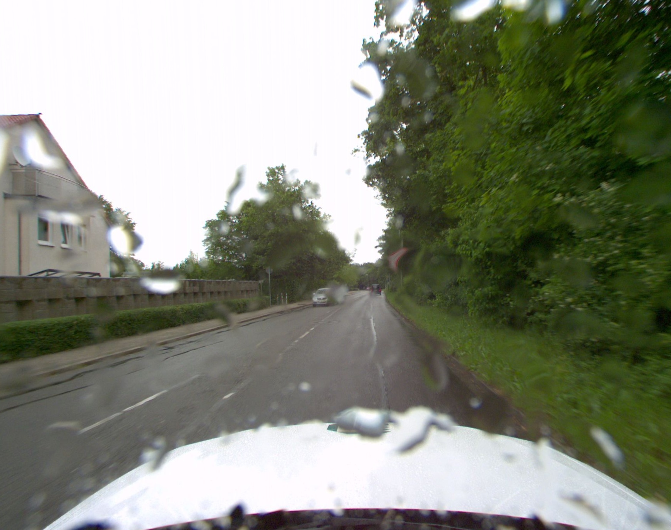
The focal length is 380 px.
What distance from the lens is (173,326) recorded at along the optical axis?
15884 millimetres

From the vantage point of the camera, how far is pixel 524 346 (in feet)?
20.1

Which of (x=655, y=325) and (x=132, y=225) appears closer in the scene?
(x=655, y=325)

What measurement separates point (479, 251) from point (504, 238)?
582mm

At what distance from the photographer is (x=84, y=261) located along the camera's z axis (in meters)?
19.8

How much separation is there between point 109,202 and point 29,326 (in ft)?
132

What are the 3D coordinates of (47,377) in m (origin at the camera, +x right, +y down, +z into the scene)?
(-5.68, 2.21, 7.62)

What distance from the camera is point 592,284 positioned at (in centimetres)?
511

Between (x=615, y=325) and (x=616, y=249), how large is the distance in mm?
927

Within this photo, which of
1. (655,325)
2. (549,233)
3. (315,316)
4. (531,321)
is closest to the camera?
(655,325)

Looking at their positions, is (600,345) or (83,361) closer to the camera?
(600,345)

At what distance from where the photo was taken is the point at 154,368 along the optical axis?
25.5ft

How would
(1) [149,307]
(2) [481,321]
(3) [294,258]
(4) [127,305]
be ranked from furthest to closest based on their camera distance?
(3) [294,258] > (1) [149,307] > (4) [127,305] > (2) [481,321]

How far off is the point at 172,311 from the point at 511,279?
1308 cm

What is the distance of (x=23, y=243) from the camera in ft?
54.4

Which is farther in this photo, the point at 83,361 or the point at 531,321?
the point at 83,361

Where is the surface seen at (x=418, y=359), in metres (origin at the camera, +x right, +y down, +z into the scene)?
(1.64, 1.85, 7.25)

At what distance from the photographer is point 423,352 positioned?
8091 millimetres

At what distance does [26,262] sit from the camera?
16.6m

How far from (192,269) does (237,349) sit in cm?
4069

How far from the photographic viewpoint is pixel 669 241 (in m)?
3.93

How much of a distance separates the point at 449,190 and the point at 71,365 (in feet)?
34.5

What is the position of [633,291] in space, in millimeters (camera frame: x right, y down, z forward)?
(3460, 311, 4185)
